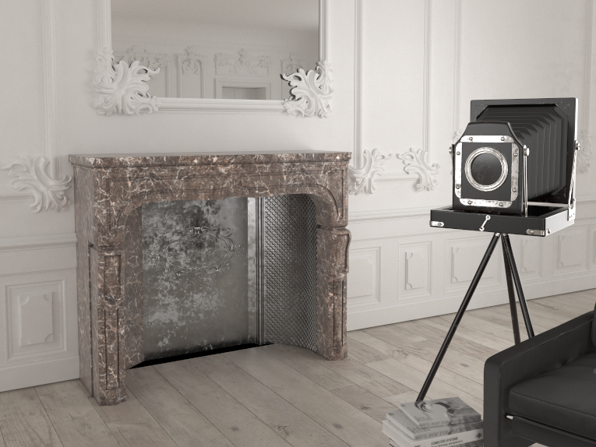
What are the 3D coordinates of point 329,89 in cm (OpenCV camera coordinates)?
(21, -87, 445)

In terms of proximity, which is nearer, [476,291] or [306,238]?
[306,238]

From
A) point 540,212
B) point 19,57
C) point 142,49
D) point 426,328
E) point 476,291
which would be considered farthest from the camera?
point 476,291

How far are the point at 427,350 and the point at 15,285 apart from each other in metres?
2.44

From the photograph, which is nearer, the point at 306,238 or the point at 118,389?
the point at 118,389

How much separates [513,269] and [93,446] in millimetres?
2010

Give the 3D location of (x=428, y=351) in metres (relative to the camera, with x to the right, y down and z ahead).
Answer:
(0.81, 0.79, 4.33)

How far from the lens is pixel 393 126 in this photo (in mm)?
4739

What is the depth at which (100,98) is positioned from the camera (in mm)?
3725

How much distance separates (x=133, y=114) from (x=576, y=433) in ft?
9.00

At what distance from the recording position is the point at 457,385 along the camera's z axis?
148 inches

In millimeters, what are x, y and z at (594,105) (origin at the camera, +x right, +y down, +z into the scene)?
(2494, -995, 5752)

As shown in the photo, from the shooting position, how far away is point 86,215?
11.5 feet

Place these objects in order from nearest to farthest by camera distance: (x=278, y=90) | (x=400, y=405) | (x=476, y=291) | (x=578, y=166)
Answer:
(x=400, y=405) → (x=278, y=90) → (x=476, y=291) → (x=578, y=166)

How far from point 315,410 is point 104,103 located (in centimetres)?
195

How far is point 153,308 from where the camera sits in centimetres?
415

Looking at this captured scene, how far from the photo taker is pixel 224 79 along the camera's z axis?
409cm

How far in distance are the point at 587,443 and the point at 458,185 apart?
3.99 ft

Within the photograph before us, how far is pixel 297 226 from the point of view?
14.1ft

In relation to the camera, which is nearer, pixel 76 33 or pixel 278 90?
pixel 76 33

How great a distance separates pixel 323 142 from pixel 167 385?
179cm

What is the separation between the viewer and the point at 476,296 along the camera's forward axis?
5.28 m

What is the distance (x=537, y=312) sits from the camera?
17.1 ft
